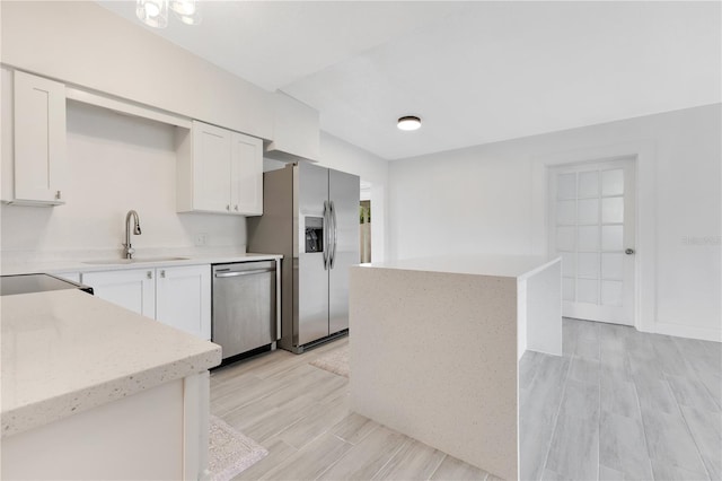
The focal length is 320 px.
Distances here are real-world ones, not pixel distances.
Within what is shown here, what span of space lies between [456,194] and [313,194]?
279 cm

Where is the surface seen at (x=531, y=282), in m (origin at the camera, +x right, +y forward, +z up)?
(1.58, 2.94, -0.39)

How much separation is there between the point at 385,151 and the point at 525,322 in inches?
134

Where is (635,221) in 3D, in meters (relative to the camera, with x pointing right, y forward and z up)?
(3.27, 3.77, 0.22)

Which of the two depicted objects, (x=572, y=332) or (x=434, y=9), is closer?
(x=434, y=9)

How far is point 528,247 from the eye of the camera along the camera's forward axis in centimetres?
441

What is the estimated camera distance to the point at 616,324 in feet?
12.8

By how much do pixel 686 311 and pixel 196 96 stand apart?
531cm

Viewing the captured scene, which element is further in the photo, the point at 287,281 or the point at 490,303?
the point at 287,281

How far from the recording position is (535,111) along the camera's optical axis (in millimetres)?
3588

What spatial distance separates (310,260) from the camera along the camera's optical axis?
3113 millimetres

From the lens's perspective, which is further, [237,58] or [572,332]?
[572,332]

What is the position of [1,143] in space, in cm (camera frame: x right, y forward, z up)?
(-205, 181, 55)

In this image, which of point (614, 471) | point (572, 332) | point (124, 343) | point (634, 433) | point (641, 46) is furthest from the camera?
point (572, 332)

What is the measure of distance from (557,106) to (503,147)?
116 centimetres

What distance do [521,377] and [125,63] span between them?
12.4 feet

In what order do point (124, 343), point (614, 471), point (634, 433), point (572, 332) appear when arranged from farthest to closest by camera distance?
1. point (572, 332)
2. point (634, 433)
3. point (614, 471)
4. point (124, 343)

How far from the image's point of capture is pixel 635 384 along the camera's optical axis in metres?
2.31

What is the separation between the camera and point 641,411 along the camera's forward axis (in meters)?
1.96

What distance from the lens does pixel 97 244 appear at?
2375 mm

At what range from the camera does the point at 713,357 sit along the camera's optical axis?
2830mm

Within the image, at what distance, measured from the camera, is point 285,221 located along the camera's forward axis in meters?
3.05

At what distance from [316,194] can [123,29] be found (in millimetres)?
1858
